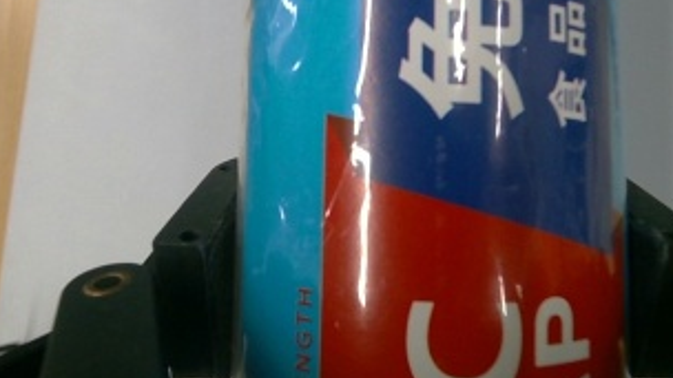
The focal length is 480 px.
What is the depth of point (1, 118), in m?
0.40
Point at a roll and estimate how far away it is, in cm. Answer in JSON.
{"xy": [432, 116], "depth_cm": 6.3}
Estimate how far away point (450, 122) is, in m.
0.06
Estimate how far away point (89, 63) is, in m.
0.34
